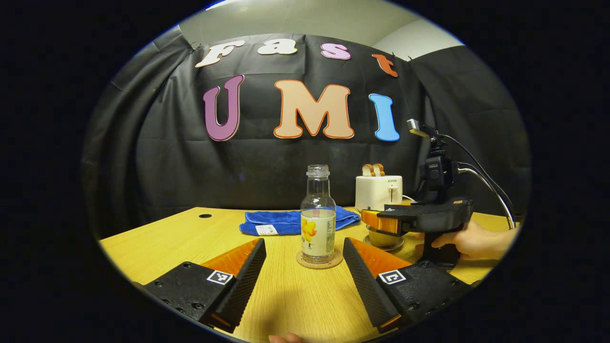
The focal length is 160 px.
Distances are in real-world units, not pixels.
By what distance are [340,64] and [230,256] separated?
941 millimetres

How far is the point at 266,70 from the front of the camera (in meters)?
0.55

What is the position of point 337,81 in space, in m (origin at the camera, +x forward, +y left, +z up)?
(0.603, -0.159, 0.508)

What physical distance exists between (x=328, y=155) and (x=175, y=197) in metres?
0.76

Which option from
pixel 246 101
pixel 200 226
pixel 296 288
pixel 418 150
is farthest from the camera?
pixel 418 150

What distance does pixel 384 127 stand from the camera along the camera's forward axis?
63.5cm

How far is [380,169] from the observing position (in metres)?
0.52

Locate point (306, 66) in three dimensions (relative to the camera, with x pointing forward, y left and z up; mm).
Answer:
(578, -11, 599)

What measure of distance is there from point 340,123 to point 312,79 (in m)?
0.28

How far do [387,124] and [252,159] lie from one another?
2.160 feet

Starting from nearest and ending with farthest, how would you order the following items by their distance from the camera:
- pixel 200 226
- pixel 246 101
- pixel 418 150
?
pixel 200 226
pixel 246 101
pixel 418 150

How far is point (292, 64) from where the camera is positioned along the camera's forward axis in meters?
0.57

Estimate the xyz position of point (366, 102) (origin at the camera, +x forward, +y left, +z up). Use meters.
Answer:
(0.632, -0.308, 0.402)

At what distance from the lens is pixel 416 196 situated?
67.9 cm

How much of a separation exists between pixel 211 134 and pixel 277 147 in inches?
11.66

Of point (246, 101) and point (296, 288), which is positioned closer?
point (296, 288)

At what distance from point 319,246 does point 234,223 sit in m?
0.34

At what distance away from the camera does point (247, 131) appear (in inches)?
21.99

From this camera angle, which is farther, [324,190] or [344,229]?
[344,229]

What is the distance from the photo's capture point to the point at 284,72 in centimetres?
56.5

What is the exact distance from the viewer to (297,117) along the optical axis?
58.0cm

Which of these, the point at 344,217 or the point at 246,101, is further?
the point at 246,101

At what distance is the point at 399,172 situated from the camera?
64.8cm
